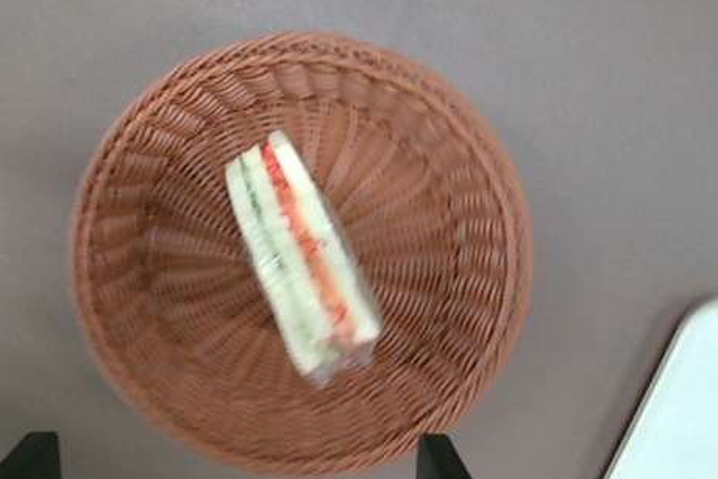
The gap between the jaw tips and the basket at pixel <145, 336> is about 27.5 cm.
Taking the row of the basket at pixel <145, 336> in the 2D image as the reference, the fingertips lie below it.
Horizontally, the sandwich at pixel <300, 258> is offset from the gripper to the right.
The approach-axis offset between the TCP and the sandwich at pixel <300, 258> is 17.9 cm.
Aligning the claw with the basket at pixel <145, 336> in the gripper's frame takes 8.6 cm to the left and 5.2 cm down.
